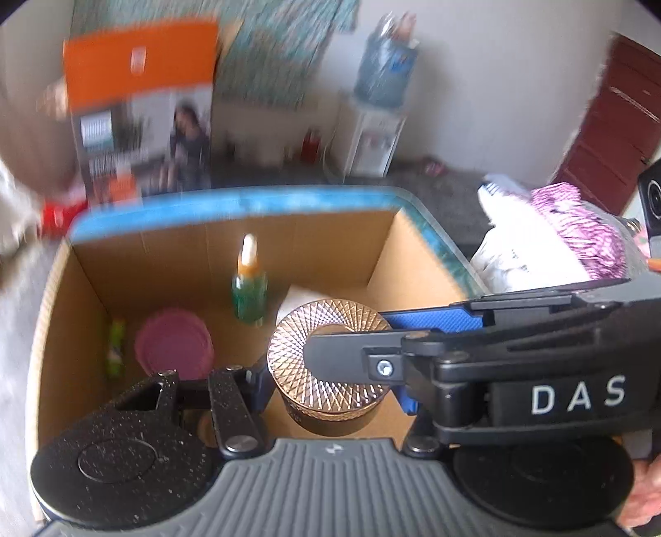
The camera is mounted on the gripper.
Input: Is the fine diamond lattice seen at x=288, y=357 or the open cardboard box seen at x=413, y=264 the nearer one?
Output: The fine diamond lattice.
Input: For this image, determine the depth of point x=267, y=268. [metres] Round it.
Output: Roughly 0.31 metres from the viewpoint.
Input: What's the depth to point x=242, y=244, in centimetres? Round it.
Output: 27 centimetres from the camera.
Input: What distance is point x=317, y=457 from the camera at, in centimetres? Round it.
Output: Roughly 6 centimetres.
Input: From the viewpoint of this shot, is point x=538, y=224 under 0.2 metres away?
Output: Nope.
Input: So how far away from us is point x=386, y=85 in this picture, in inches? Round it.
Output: Somewhere near 50 inches.
